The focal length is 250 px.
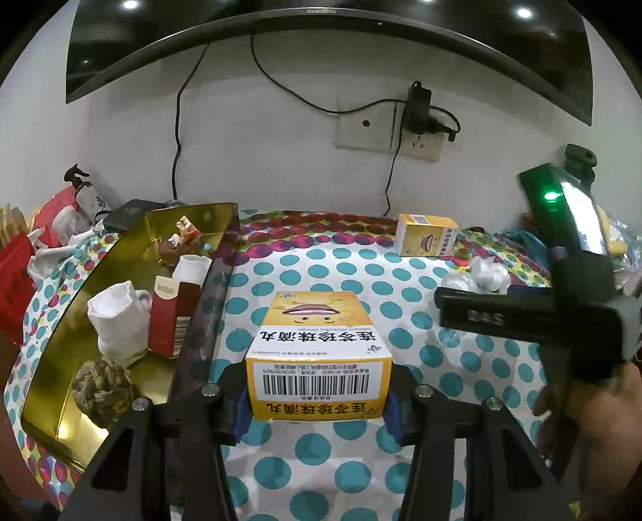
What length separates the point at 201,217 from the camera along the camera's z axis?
0.32 meters

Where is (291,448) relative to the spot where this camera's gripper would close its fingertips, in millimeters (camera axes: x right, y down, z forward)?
(-17, 83, 9)

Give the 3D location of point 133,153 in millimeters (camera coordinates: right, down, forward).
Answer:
(-373, -251, 352)

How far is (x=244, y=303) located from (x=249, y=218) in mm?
198

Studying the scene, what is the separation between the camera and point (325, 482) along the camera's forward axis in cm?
12.0

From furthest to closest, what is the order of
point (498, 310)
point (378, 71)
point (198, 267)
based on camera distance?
point (378, 71) > point (198, 267) > point (498, 310)

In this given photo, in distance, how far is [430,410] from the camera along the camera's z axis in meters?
0.07

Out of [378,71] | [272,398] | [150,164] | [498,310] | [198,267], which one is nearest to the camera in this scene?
[272,398]

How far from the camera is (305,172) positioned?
38.1 cm

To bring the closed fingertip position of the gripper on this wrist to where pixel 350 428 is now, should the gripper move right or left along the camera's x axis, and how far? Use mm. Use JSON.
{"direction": "right", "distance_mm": 24}

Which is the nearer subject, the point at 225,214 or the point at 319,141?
the point at 225,214

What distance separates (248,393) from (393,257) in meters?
0.28

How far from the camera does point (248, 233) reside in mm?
354

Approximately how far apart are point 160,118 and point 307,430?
20.18 inches

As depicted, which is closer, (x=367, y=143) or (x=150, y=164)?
(x=367, y=143)

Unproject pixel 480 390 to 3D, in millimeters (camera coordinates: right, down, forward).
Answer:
(147, 102, 168)

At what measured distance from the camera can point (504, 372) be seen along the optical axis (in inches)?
7.01

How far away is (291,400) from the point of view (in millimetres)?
79

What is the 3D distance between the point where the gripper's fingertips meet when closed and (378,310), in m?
0.13

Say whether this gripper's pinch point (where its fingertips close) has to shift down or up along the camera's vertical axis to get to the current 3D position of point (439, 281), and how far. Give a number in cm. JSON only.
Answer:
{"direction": "up", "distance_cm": 2.9}

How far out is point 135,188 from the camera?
40.2cm

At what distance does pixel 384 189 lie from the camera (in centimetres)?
38.9

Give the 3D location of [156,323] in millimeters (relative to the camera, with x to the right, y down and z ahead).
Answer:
(-128, 37, 165)

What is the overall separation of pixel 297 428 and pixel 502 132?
51.4 centimetres

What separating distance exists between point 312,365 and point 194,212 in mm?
316

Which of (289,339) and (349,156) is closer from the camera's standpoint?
(289,339)

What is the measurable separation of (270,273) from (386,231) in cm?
20.0
